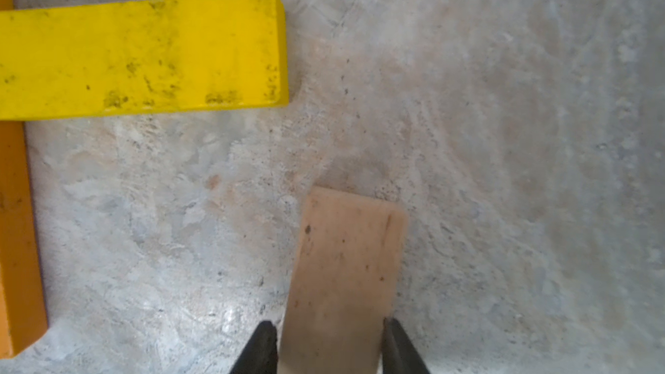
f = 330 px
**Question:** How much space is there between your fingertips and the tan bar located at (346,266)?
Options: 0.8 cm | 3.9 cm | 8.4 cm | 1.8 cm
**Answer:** 1.8 cm

